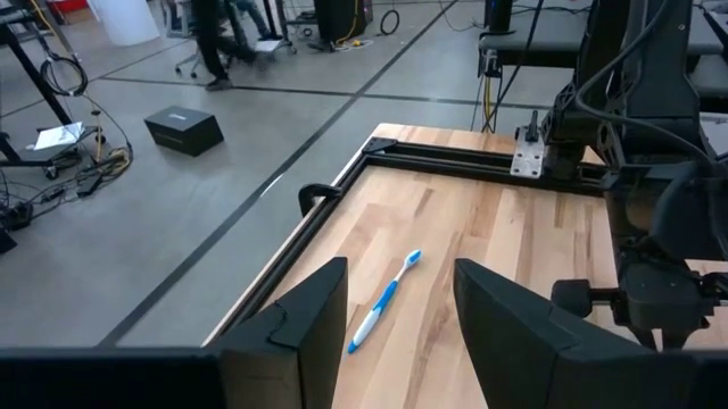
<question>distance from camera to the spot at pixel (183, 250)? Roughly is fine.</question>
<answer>1.9 meters</answer>
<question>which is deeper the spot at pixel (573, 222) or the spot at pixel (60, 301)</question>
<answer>the spot at pixel (60, 301)</answer>
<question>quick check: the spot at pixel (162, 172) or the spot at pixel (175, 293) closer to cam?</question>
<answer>the spot at pixel (175, 293)</answer>
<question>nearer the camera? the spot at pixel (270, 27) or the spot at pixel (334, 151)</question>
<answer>the spot at pixel (334, 151)</answer>
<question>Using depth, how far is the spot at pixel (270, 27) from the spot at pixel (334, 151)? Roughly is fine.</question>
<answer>2.7 meters</answer>
